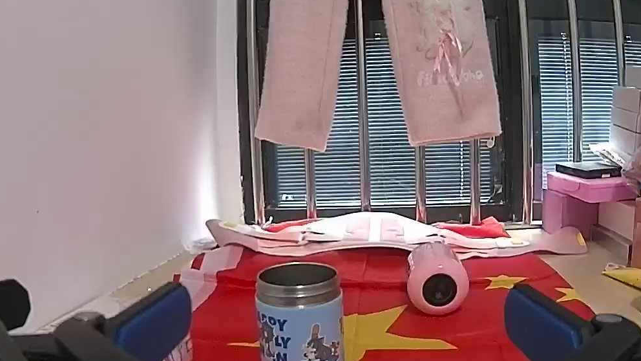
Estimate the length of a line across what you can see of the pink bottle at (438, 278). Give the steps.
Real size ≈ 7.9 cm
Endpoints: (408, 278), (468, 278)
Size in the image = 468 - 408 = 60 px
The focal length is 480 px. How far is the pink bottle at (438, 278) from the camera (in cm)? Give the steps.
Distance from the camera = focal length * real size / size in the image = 480 * 7.9 / 60 = 63.2 cm
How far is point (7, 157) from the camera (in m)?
0.491
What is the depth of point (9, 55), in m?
0.483
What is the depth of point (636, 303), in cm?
57.5
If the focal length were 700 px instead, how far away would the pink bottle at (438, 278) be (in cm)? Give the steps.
Distance from the camera = focal length * real size / size in the image = 700 * 7.9 / 60 = 92.2 cm
